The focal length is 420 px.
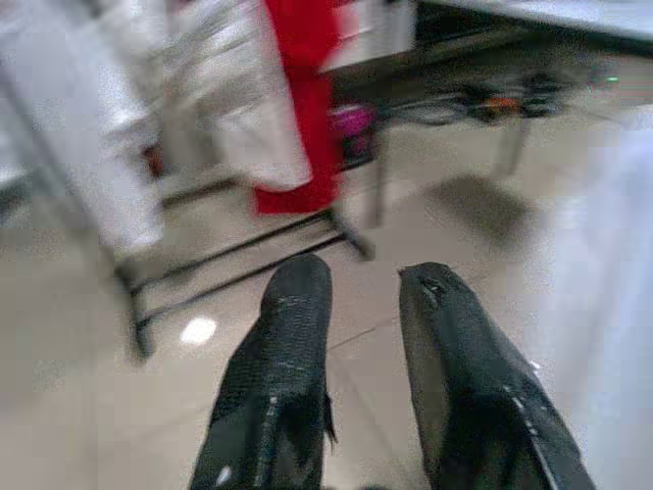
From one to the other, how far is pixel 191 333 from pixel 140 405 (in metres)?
0.199

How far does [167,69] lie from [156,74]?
0.029m

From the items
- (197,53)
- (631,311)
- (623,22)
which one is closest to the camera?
(623,22)

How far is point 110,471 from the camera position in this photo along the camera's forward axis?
0.804m

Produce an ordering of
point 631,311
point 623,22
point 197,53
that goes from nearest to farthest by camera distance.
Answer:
point 623,22 < point 197,53 < point 631,311

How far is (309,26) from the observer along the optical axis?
0.797 metres

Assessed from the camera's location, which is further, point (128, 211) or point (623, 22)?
point (128, 211)

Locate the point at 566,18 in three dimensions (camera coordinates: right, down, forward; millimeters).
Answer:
(309, -291, 530)

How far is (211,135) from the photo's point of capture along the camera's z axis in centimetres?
96.2

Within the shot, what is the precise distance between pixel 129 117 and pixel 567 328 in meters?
1.004

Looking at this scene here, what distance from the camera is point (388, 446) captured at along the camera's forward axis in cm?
80.2

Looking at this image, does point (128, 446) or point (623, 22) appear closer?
point (623, 22)

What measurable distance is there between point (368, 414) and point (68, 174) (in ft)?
2.572

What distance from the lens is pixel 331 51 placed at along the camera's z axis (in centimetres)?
81.4

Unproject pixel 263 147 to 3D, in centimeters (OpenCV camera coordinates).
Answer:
(-14.1, -21.4, 91.7)

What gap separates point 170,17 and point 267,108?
238mm

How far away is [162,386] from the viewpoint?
0.922 metres

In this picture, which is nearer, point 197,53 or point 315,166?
point 197,53

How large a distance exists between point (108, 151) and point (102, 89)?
125 millimetres

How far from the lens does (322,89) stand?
89.0 centimetres

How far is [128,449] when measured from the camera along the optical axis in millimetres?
829

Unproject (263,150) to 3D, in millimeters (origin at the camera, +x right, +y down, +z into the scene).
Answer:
(-142, -209, 923)

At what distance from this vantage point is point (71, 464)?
2.685ft
